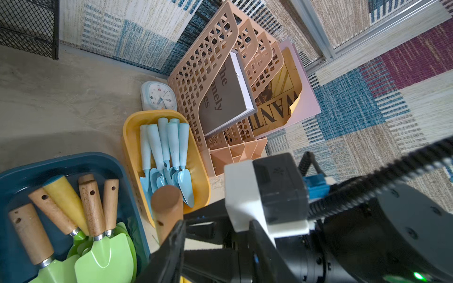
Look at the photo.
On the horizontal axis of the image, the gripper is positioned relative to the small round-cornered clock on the right.
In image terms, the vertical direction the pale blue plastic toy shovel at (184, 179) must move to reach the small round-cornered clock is up.
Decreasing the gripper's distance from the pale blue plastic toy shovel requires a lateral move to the left.
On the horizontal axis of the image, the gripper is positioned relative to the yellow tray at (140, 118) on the right.
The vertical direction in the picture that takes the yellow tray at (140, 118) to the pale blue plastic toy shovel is down.
